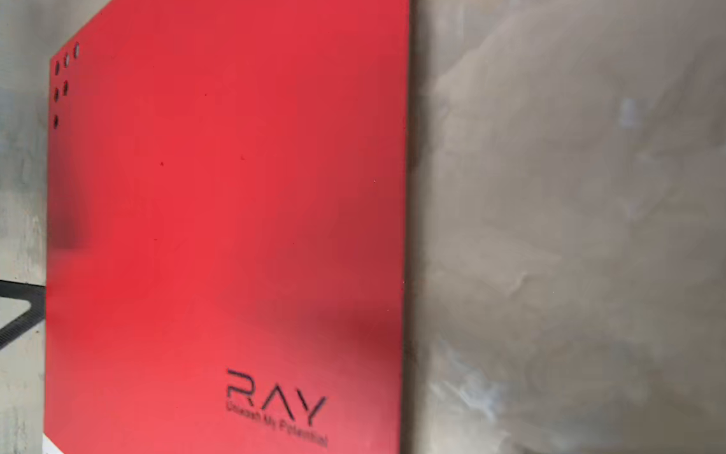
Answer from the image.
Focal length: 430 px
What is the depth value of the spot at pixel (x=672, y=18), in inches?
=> 3.5 inches
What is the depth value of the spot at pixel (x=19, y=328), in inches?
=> 8.9 inches
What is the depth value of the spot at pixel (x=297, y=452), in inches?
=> 4.9 inches
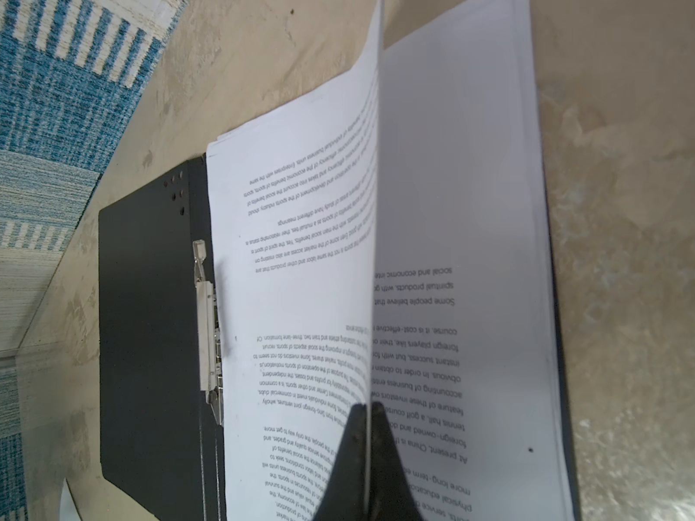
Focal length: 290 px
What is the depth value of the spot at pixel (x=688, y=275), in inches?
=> 3.5 inches
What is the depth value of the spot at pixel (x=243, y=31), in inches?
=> 9.0 inches
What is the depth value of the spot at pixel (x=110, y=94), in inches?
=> 14.0 inches
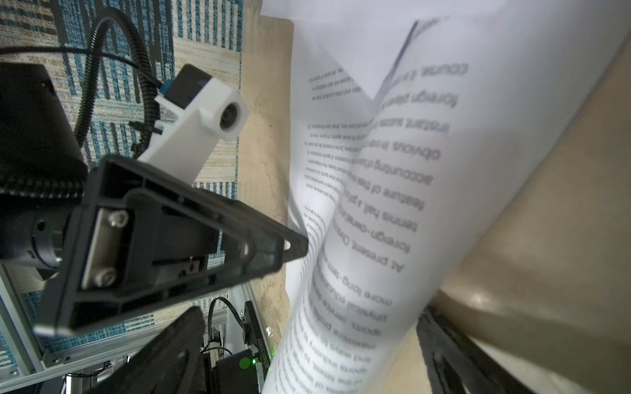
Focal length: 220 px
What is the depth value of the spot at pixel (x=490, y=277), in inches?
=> 3.1 inches
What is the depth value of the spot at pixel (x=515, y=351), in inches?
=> 2.9 inches
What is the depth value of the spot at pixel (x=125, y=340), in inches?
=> 22.3 inches
